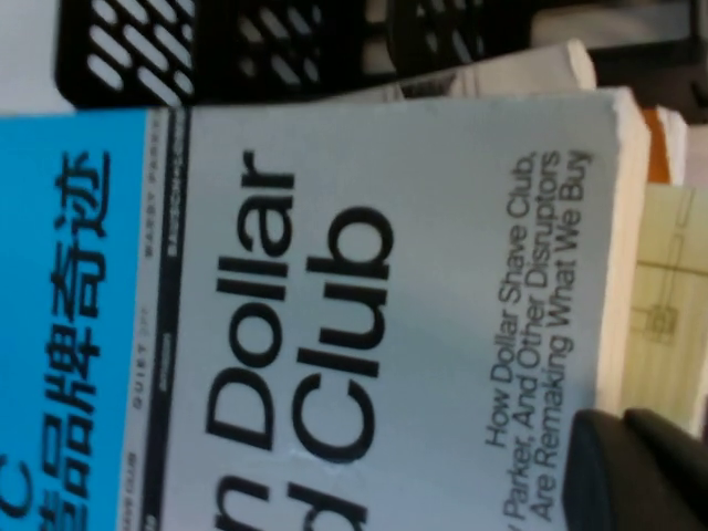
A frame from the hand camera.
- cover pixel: (387, 278)
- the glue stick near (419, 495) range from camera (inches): not in view
